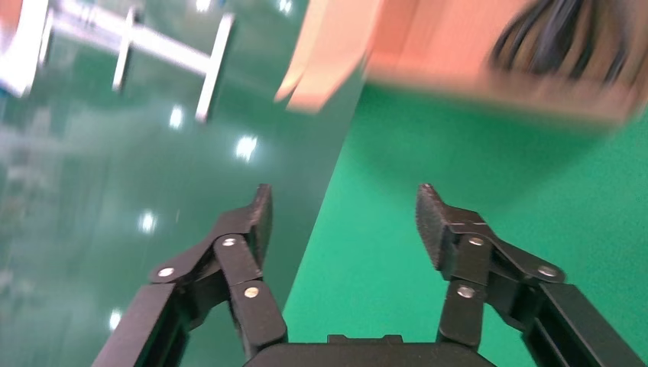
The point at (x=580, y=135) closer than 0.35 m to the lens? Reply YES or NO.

YES

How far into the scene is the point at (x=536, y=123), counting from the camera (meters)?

Maybe 0.217 m.

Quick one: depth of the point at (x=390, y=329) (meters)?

Depth: 0.258 m.

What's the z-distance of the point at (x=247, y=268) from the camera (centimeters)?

The depth is 9.8 cm.

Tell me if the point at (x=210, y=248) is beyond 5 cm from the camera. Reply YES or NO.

YES

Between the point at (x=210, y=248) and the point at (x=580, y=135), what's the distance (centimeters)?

22.3 cm or so.

